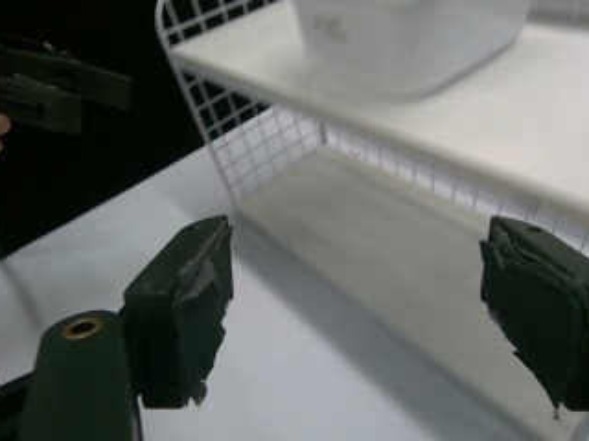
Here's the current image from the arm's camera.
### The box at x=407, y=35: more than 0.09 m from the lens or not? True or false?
True

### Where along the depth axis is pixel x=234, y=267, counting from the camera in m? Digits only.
0.439

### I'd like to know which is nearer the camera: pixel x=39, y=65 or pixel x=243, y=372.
pixel x=39, y=65

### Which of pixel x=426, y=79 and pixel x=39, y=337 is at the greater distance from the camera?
pixel x=39, y=337

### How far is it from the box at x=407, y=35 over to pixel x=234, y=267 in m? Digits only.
0.299

